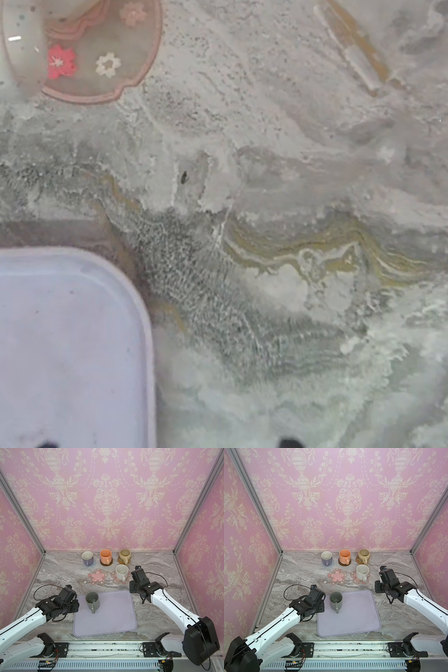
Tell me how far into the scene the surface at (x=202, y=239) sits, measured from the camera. ~0.241 m
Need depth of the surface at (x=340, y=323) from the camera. ~0.241 m
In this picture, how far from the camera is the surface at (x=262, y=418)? ~0.238 m
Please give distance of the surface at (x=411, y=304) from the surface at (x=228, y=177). ~0.081 m
